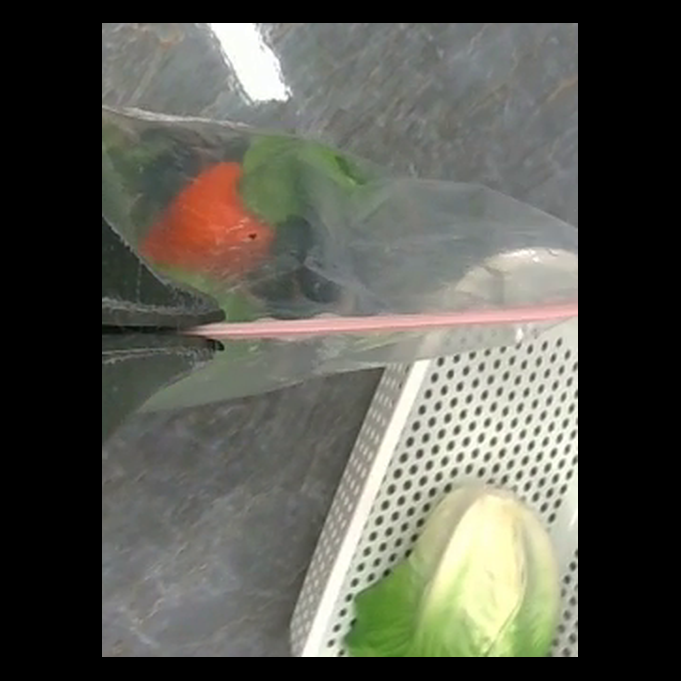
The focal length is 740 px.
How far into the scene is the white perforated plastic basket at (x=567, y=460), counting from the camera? Around 562mm.
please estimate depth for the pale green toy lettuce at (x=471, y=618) Around 457mm.
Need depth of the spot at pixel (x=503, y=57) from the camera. Around 492mm.
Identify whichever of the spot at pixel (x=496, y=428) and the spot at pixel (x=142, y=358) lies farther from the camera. The spot at pixel (x=496, y=428).
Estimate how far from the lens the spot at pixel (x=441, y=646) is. Around 464mm.
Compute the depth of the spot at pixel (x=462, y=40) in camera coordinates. Around 480mm.
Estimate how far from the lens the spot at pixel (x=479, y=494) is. Around 471mm.
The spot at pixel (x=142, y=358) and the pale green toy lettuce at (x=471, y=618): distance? Around 408mm.
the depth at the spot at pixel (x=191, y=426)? Around 465mm.
